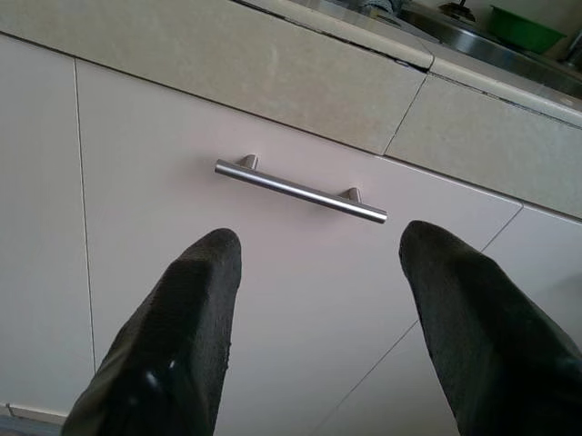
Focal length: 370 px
1. What's the camera's distance to the surface at [60, 179]?
35.2 centimetres
2. Locate the door handle and estimate the distance from the camera (cm). Don't guess: give "can't see it" if it isn't shown.
[300, 191], 30.9 centimetres
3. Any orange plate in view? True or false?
false
4. From where this photo was taken, how far away is the surface at [406, 109]?
28.3 centimetres
